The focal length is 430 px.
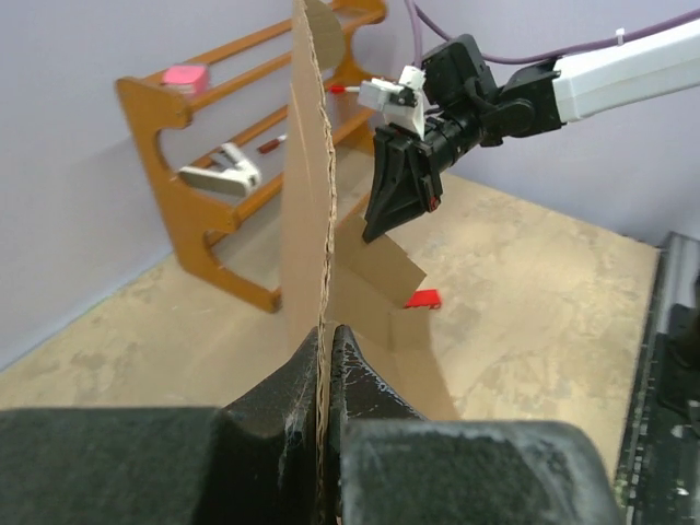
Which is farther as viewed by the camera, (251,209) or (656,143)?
(656,143)

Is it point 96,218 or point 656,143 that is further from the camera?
point 656,143

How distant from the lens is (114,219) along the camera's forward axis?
62.0 centimetres

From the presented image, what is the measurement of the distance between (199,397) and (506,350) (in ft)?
1.374

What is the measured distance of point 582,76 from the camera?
1.325 ft

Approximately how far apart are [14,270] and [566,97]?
0.674 meters

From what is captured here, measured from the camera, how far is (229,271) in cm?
62.8

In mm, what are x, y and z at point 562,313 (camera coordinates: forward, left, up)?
(652, -319, -73)

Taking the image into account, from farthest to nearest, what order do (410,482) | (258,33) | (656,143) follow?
(656,143), (258,33), (410,482)

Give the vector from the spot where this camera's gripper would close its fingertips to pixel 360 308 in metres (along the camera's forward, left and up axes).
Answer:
(0.387, -0.014, -0.029)

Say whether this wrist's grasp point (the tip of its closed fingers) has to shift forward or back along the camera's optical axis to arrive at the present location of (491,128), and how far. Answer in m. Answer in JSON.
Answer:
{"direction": "forward", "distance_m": 0.324}

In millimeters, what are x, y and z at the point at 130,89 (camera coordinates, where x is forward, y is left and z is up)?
(471, 251, 198)

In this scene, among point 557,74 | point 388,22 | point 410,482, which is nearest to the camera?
point 410,482

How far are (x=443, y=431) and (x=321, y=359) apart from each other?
8.0 centimetres

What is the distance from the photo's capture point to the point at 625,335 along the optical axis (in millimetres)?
625

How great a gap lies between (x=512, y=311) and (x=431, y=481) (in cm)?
66.5

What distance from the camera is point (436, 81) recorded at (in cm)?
46.7

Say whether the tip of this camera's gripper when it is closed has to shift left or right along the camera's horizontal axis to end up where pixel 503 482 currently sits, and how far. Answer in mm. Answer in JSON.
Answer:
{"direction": "right", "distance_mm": 19}

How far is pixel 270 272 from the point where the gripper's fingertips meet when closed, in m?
0.557

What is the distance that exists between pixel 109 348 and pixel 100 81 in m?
0.350

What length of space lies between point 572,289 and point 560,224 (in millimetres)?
171

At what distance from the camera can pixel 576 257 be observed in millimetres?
741

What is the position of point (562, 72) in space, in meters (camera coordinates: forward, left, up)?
(0.414, -0.204, 0.190)

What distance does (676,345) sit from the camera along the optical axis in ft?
1.932

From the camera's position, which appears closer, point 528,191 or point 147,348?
point 147,348

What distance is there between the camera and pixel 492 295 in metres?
0.671

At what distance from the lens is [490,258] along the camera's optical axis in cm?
73.2
